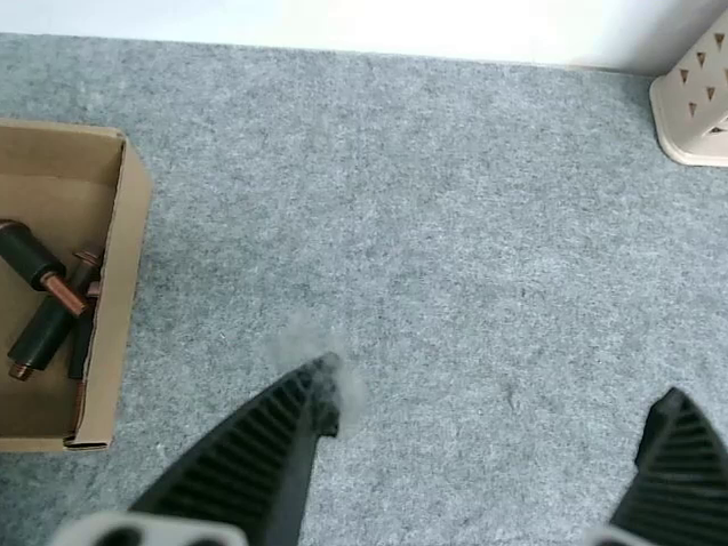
pixel (488, 443) distance from lens (meters):
0.28
proximity winner pixel (333, 107) vs pixel (544, 454):
pixel (544, 454)
camera range to pixel (181, 219) (meters):
0.31
more distant of pixel (450, 86) / pixel (600, 515):
pixel (450, 86)
